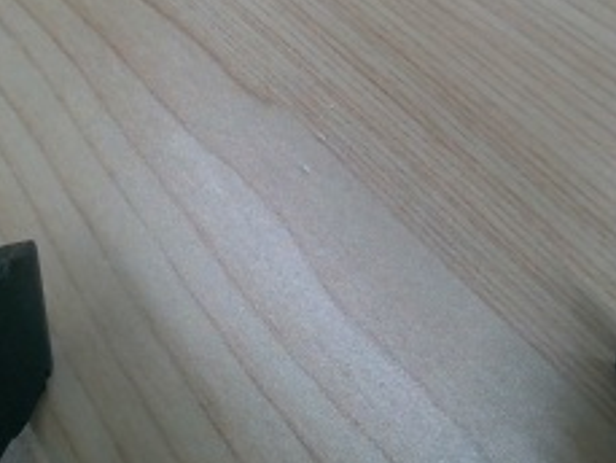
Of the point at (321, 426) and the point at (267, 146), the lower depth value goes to the point at (321, 426).
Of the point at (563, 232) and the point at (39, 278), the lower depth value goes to the point at (39, 278).
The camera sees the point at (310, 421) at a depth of 91 mm.
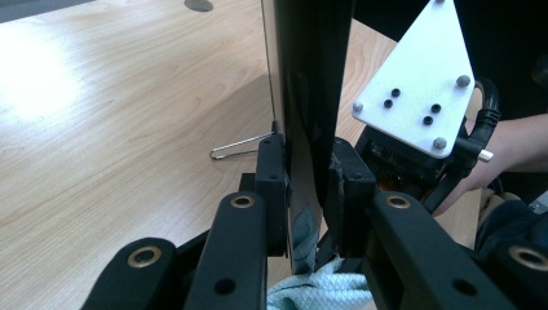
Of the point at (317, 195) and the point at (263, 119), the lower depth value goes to the point at (317, 195).
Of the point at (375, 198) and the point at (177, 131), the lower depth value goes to the point at (375, 198).
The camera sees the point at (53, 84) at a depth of 303 mm.
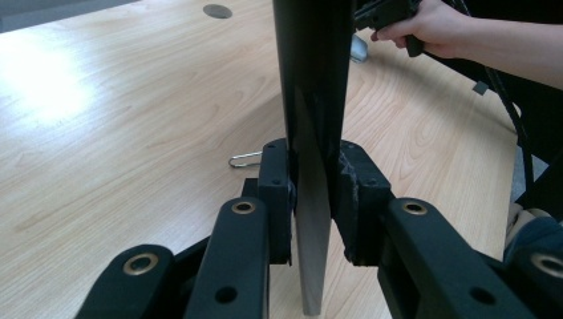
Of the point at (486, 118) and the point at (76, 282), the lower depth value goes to the point at (76, 282).
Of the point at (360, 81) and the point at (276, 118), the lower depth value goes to the point at (276, 118).
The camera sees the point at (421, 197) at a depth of 328 mm.
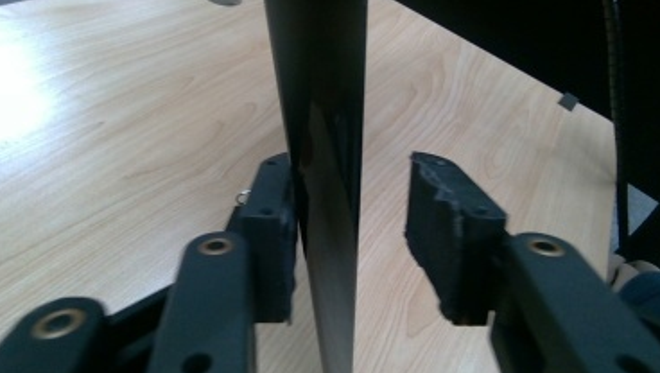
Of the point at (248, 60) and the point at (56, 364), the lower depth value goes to the point at (56, 364).
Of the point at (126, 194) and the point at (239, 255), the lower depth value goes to the point at (239, 255).
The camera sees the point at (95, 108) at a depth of 312 mm.
